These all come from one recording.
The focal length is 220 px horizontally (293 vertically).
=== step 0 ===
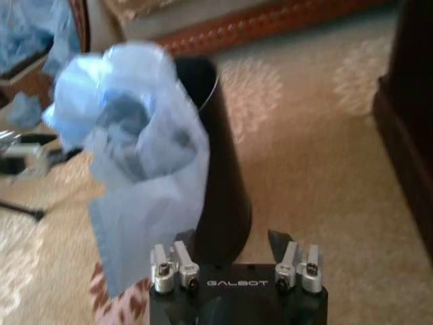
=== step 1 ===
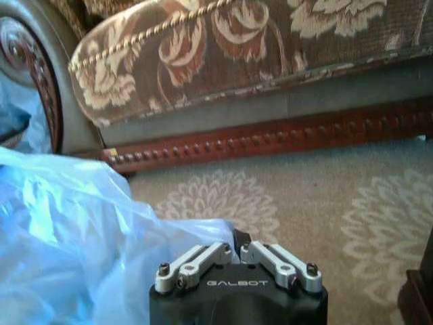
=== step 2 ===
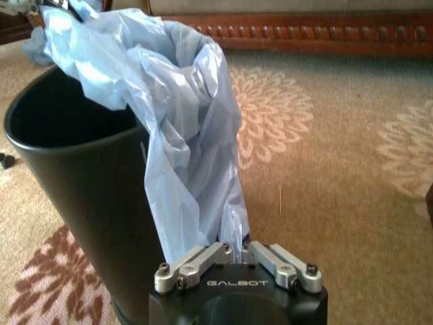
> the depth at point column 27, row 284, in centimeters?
39.3 cm
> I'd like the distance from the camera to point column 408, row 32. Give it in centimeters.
56.1 cm
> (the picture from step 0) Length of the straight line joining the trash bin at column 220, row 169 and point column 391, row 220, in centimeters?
32.8 cm
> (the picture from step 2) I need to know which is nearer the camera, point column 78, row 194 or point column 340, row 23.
point column 78, row 194
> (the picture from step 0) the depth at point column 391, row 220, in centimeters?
40.4 cm
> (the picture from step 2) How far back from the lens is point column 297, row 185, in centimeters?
46.5 cm
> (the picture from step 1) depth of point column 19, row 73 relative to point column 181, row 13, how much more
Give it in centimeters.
20.7 cm
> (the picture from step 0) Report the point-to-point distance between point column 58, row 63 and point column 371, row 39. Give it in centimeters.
143.5 cm
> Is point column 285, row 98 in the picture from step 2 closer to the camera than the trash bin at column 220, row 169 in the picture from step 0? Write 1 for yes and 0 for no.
0
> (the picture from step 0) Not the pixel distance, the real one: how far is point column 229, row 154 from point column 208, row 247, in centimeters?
13.7 cm
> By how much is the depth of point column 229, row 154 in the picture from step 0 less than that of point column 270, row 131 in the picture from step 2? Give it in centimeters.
22.1 cm
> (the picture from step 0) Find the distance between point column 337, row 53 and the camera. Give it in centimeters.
76.0 cm
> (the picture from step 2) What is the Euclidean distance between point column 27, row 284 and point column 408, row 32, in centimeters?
94.2 cm
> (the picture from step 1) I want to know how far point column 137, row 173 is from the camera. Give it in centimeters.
99.0 cm
